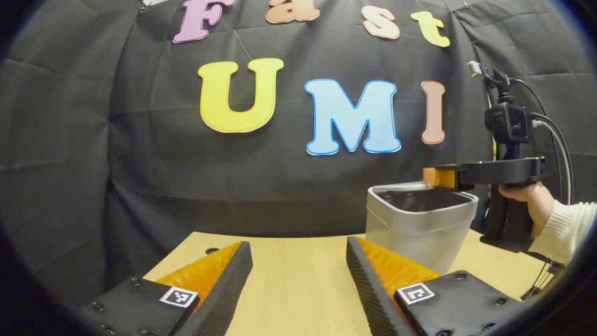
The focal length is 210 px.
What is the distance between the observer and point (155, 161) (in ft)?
2.424

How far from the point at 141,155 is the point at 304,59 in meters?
0.840

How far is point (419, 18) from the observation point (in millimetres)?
696

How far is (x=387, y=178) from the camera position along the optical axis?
0.791 metres

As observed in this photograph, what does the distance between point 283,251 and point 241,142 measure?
1.602ft

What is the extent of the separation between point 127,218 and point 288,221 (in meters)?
0.806

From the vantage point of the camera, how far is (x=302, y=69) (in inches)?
29.32

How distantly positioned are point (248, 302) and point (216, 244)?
1.210 ft

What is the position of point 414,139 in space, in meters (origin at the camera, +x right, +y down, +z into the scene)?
(0.486, -0.125, 0.772)

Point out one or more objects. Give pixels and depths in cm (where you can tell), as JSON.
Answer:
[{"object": "white sleeve", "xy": [565, 223]}, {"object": "wooden table", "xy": [296, 301], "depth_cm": 43.5}, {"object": "black cloth wall", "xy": [283, 184], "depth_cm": 80.6}, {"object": "desktop bin", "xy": [420, 230]}]

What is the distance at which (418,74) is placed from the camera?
74.0 cm

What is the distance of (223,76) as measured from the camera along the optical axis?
716 mm

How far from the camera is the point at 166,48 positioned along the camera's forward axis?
26.45 inches

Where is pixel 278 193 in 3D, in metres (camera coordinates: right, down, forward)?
(-0.077, 0.113, 0.810)

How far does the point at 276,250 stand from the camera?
722 millimetres
